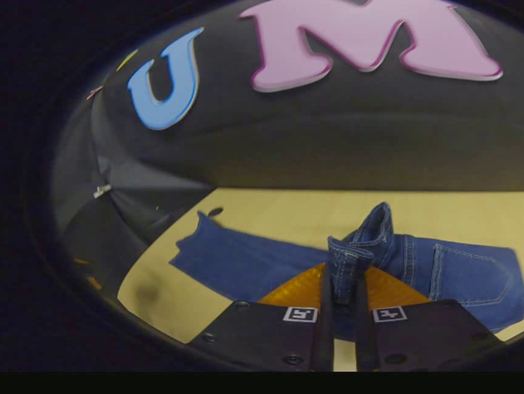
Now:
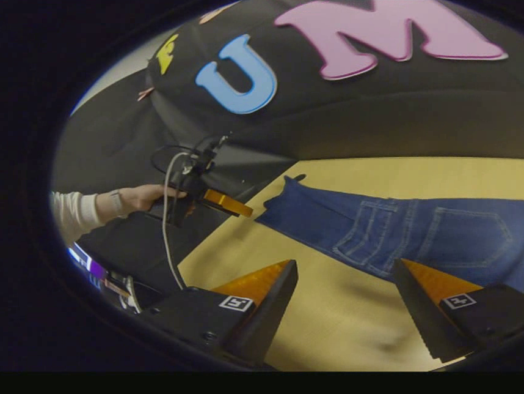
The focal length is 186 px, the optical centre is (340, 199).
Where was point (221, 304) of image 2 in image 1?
on the gripper
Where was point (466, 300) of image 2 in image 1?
on the gripper
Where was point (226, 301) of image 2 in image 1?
on the gripper
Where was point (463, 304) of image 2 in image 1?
on the gripper
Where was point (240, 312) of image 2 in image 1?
on the gripper
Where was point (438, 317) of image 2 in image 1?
on the gripper
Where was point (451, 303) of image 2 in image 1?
on the gripper
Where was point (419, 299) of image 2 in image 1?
on the gripper
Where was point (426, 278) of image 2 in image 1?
on the gripper
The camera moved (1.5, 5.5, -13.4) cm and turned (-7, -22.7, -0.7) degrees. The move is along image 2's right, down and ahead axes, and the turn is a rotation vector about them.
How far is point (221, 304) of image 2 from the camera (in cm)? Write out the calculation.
Match in image 1: it moves with the camera, so can't triangulate
Depth by eye ≈ 6.0 cm
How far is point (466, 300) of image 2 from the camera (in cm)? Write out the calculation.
Match in image 1: it moves with the camera, so can't triangulate
Depth by eye ≈ 6.1 cm
